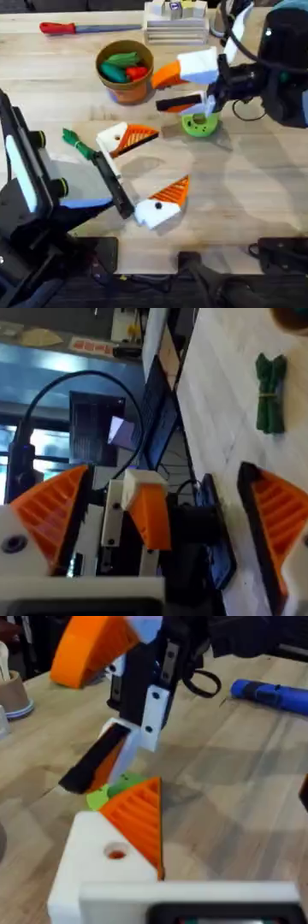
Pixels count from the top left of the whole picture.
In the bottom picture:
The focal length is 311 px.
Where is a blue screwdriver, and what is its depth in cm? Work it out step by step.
Position in the image: (286, 699)
Opposite edges: (286, 710), (290, 687)
Apparent size = √((290 − 286)² + (710 − 687)²) = 23 px
Real size ≈ 4.3 cm
Distance from the camera = focal length × real size / apparent size = 311 × 4.3 / 23 = 58.1 cm
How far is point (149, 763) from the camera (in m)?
0.478
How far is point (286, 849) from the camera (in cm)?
35.8
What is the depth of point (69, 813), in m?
0.395
